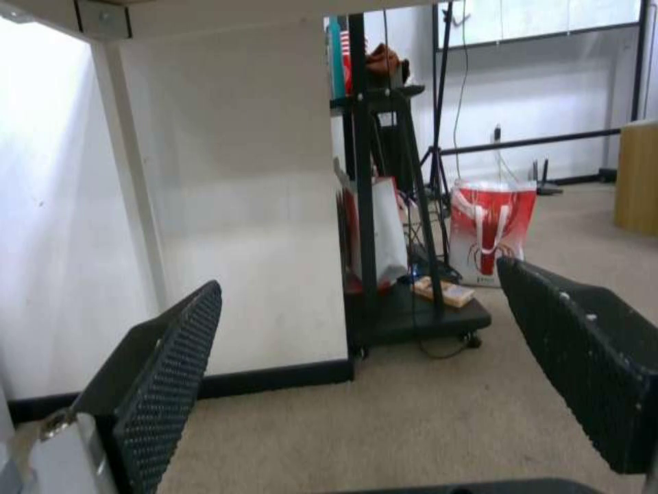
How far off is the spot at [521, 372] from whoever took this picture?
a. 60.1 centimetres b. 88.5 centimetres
b. 88.5 centimetres
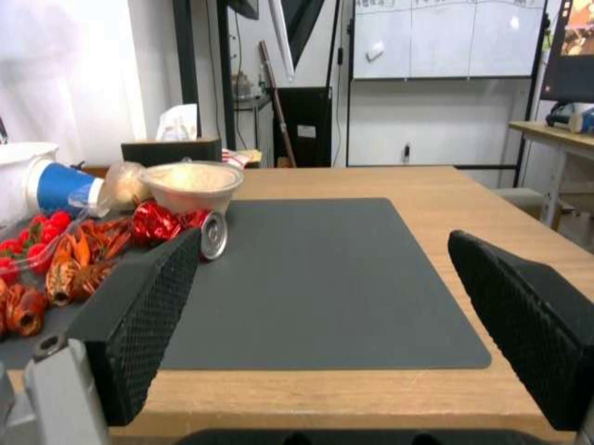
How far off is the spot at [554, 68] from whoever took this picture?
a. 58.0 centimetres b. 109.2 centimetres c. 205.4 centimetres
b. 109.2 centimetres
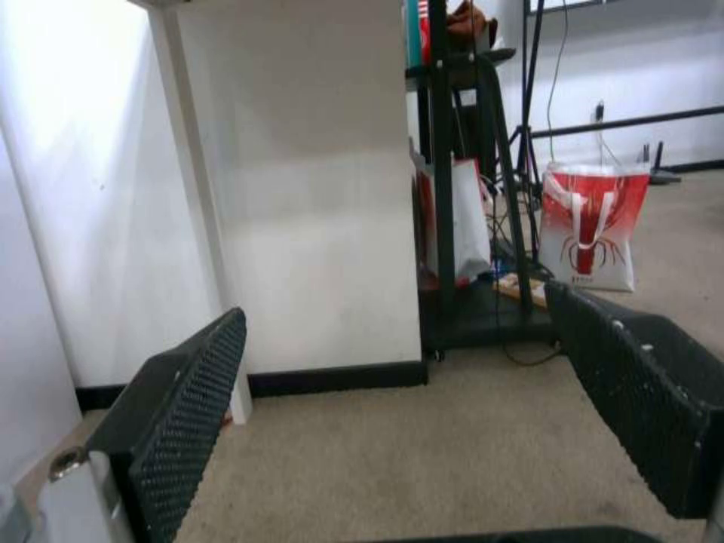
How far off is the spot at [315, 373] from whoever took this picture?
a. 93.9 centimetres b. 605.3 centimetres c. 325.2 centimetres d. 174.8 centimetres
a. 93.9 centimetres
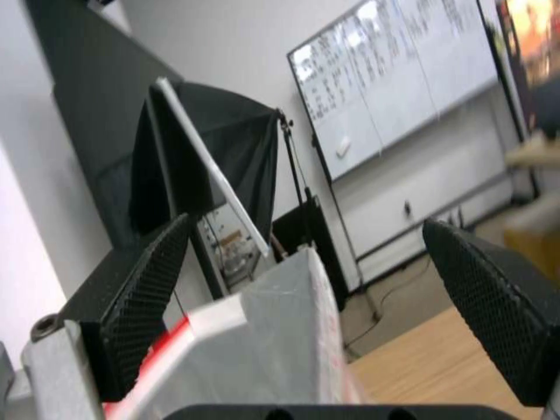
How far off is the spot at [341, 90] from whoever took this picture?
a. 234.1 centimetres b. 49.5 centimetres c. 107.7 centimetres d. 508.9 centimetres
a. 234.1 centimetres
